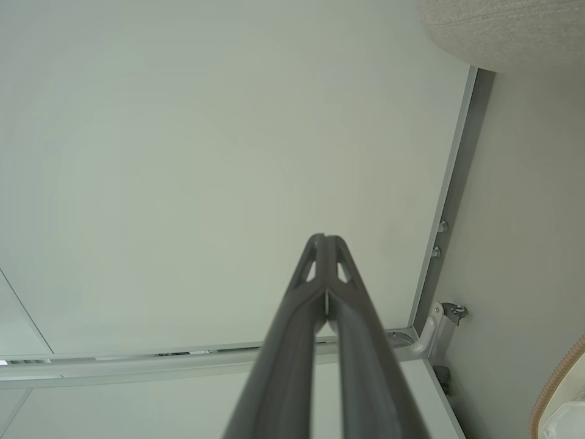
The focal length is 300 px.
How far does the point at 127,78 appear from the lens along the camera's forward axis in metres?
0.652

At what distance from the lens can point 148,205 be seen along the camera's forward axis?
0.782m

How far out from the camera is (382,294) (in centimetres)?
99.4

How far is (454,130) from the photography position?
29.03 inches

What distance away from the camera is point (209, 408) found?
82.7 cm

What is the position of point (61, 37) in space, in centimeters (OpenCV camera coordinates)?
(-44.2, -34.9, 61.1)

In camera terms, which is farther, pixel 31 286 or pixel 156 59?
pixel 31 286

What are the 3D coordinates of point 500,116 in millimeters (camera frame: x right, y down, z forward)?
(500, -249, 694)

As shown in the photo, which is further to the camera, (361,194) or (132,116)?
(361,194)

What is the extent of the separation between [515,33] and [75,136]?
31.45 inches

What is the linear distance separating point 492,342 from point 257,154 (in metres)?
0.770

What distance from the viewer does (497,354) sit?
2.283 feet

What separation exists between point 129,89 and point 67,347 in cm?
86.8

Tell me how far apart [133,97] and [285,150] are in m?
0.338

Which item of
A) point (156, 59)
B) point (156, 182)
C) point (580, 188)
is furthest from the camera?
point (156, 182)

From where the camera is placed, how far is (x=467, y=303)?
0.833m

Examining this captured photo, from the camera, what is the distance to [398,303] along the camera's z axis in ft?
3.345

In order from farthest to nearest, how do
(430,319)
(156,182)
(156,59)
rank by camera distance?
(430,319), (156,182), (156,59)

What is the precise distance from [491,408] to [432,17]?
35.48 inches

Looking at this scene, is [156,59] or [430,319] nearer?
[156,59]

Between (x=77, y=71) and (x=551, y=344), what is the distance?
1.102 metres

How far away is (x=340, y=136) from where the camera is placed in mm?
736

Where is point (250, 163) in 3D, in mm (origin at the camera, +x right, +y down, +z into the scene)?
(-100, -138, 758)
